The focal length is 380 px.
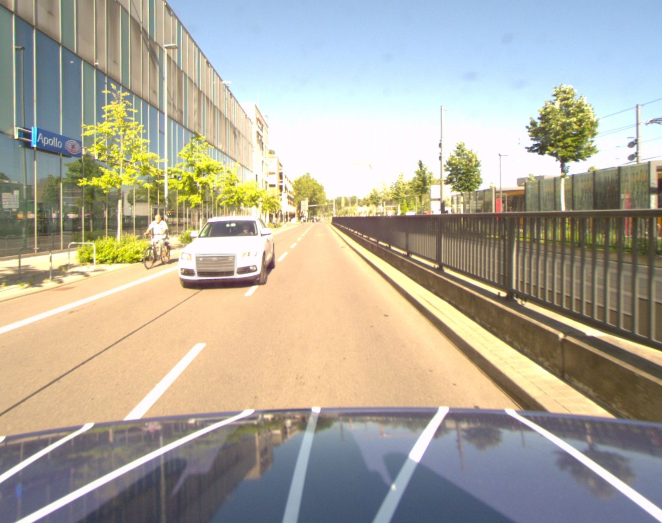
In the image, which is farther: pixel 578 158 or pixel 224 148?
pixel 224 148

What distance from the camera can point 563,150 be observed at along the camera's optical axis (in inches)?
549

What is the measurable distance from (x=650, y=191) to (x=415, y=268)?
9.30 m

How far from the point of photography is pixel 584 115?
13544 mm

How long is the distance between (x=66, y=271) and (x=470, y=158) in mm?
21771

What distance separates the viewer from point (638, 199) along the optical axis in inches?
492

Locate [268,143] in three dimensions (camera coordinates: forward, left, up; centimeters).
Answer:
(7549, 1321, 2446)

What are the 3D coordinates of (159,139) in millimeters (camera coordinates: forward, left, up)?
(24982, 11984, 8450)

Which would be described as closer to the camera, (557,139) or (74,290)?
(74,290)

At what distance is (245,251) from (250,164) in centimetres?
5319

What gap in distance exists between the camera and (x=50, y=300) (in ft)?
27.5

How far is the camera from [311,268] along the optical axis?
12351 mm

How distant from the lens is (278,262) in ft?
45.5

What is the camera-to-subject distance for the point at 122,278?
434 inches

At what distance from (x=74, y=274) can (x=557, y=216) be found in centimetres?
1693

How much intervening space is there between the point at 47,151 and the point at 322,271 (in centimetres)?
1238

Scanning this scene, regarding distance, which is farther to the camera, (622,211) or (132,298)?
(622,211)

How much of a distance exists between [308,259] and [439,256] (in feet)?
28.0

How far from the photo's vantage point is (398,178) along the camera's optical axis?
4354 centimetres

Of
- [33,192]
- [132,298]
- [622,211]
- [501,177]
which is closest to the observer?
[132,298]

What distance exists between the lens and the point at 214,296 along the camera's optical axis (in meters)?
8.27

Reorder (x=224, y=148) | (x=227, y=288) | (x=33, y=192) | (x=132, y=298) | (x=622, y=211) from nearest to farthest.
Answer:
(x=132, y=298) < (x=227, y=288) < (x=622, y=211) < (x=33, y=192) < (x=224, y=148)

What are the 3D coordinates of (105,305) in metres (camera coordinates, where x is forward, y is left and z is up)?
(7.71, 4.64, -0.88)
